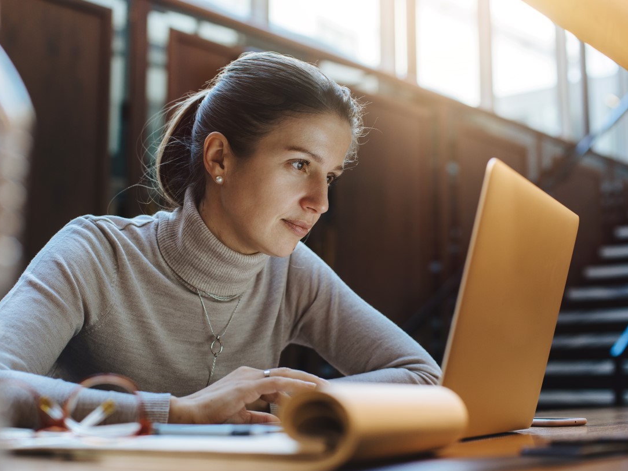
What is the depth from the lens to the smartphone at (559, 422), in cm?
115.4
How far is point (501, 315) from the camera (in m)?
0.879
